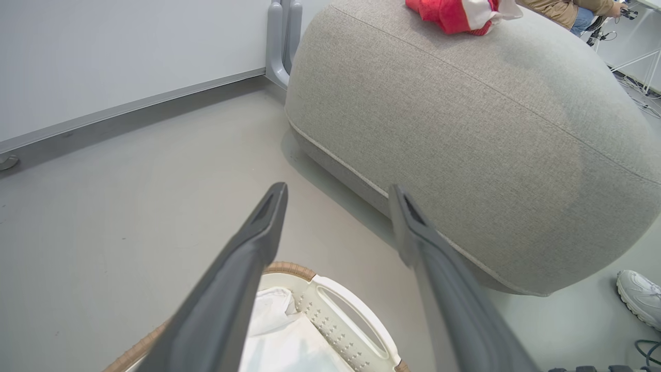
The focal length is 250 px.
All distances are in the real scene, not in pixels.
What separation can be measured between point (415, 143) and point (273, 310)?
0.281 meters

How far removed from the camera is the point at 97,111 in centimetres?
43.3

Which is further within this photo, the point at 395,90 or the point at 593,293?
the point at 593,293

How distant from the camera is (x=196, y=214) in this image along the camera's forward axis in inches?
17.22

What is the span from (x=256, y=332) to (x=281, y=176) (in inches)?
12.22

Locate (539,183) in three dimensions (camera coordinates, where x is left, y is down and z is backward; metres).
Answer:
(-0.245, 0.007, -0.287)

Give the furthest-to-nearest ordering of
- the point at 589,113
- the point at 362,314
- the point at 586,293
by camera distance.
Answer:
the point at 586,293
the point at 589,113
the point at 362,314

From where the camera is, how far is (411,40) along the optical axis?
326mm

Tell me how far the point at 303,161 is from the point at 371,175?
0.704 ft

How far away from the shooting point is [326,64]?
0.379 m

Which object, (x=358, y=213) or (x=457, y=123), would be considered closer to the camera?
(x=457, y=123)

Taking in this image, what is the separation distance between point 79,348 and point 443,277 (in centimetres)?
44.3

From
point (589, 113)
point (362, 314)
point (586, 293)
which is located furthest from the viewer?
point (586, 293)

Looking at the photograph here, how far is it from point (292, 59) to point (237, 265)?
74.0cm

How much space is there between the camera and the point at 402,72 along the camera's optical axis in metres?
0.327

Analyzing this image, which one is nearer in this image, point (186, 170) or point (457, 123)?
point (457, 123)

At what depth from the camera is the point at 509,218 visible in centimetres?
31.8

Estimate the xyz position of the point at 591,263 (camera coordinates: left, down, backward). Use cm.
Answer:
(-32.8, 10.8, -29.8)

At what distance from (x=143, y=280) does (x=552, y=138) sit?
56.2 cm

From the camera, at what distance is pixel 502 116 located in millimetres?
290

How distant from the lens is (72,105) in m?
0.397

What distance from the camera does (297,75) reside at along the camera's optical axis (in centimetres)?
42.9

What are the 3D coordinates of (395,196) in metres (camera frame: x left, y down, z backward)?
(-0.026, 0.008, -0.100)
